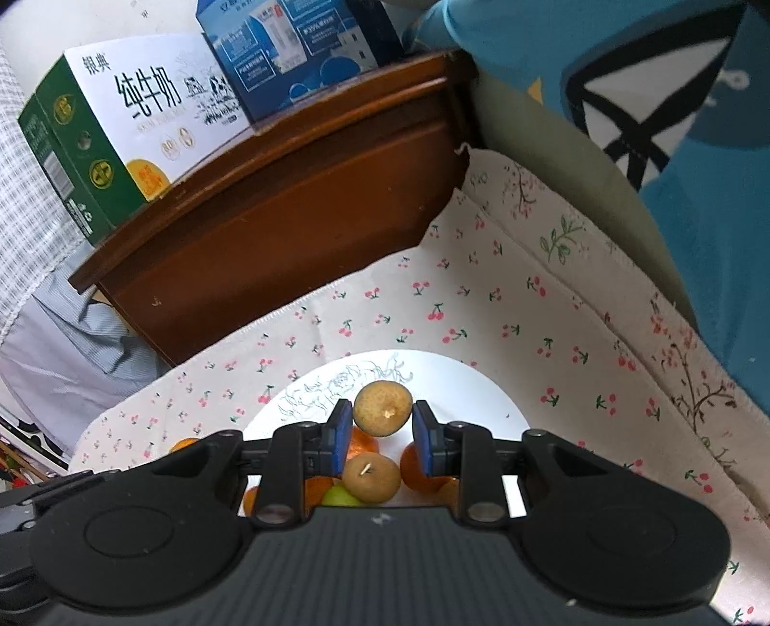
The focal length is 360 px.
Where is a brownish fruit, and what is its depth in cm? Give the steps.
Pixel: (383, 409)
Edge pixels: (383, 380), (383, 437)
Span in pixels = 437 - 380 = 57 px
Real span: about 2.4 cm
Distance = focal length * real span / span in pixels = 360 * 2.4 / 57 = 15.2 cm
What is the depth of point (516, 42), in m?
0.14
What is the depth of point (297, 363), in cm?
29.9
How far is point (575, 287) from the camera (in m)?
0.19
